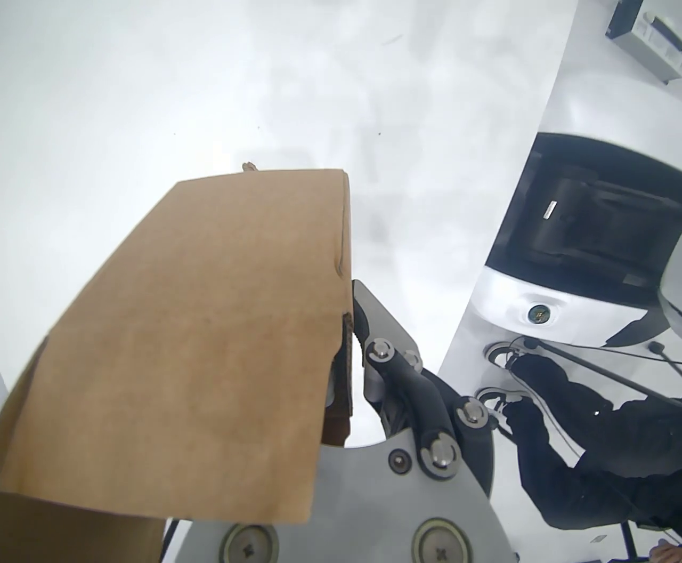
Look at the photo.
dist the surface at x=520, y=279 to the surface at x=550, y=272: 12.4 centimeters.
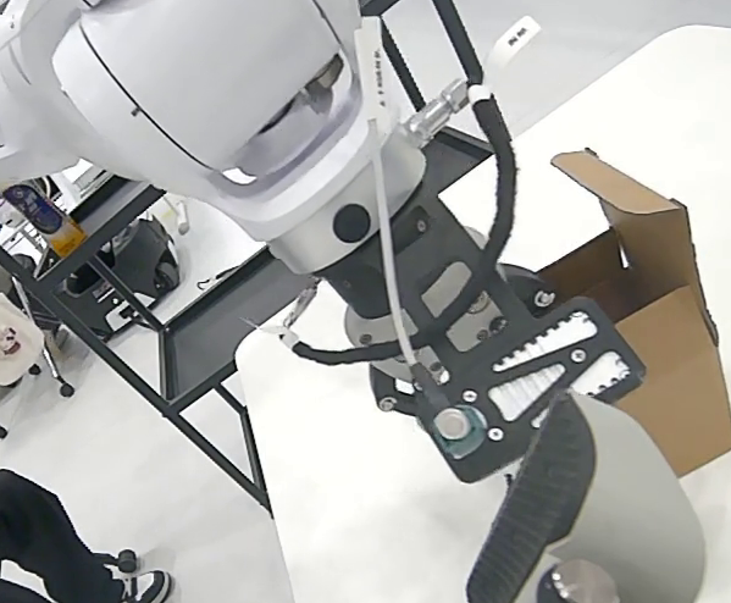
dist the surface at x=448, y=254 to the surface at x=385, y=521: 23.7 centimeters.
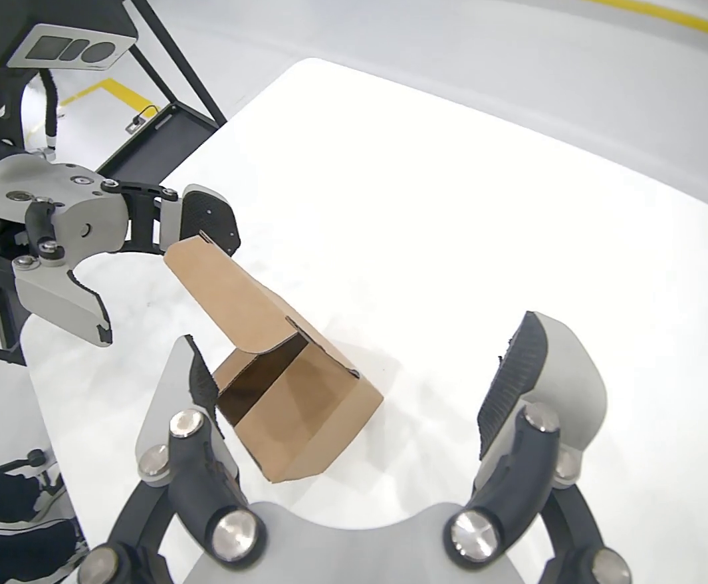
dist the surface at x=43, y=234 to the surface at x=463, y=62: 167.7 centimeters.
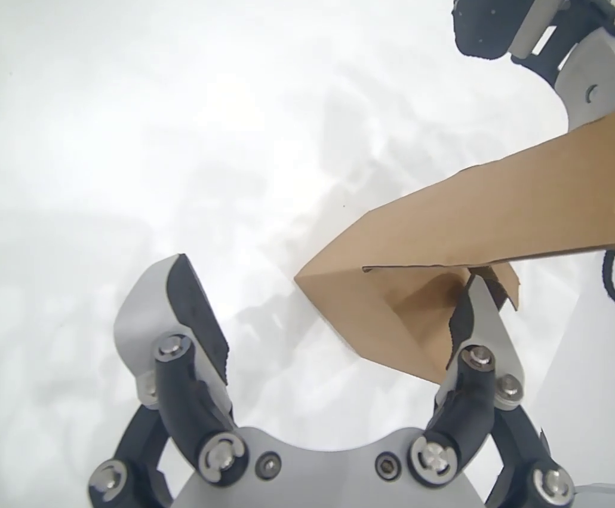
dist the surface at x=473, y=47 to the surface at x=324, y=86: 10.1 centimeters.
